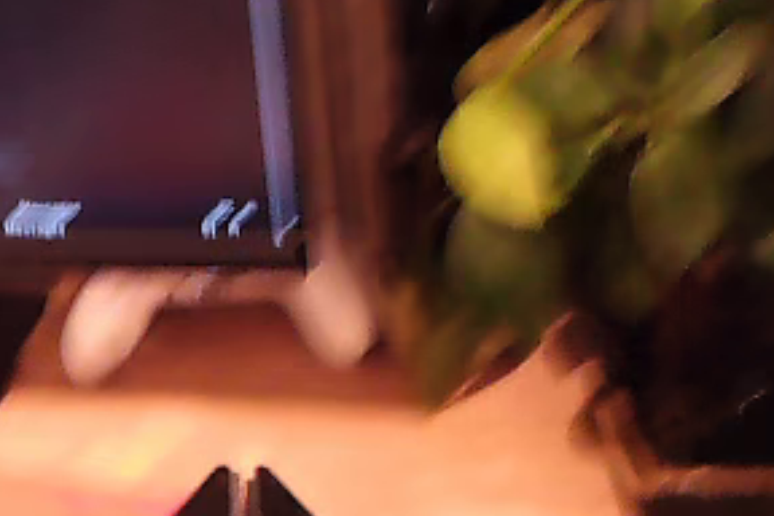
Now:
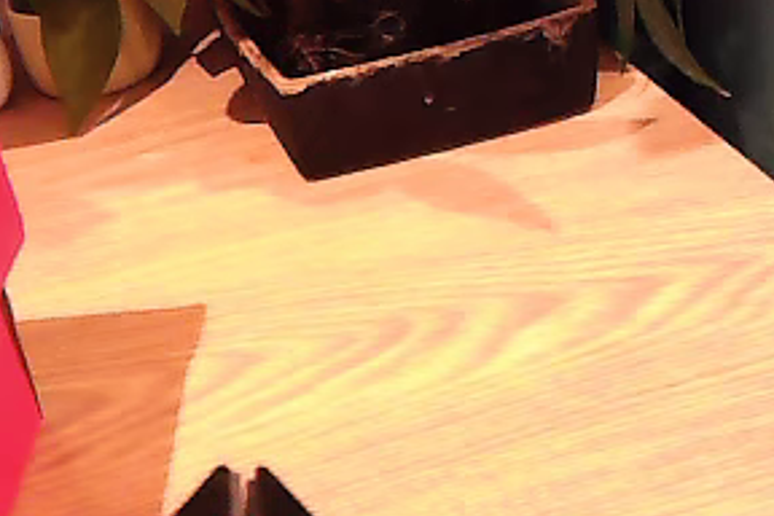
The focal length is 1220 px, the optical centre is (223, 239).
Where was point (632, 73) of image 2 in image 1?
out of view
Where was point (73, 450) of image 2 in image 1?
out of view
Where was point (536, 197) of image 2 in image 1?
out of view
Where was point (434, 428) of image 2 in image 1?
out of view
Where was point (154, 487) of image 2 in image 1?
out of view
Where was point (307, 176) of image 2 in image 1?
out of view
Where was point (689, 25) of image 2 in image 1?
out of view
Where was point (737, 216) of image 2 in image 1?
out of view
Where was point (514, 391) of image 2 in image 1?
out of view
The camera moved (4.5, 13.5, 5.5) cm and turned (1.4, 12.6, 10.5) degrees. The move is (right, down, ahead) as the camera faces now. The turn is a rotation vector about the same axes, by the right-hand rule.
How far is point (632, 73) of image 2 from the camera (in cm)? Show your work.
Match in image 1: out of view, so can't triangulate
Estimated depth ≈ 47.2 cm
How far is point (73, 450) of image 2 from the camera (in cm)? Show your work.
Match in image 1: out of view, so can't triangulate
Estimated depth ≈ 34.5 cm
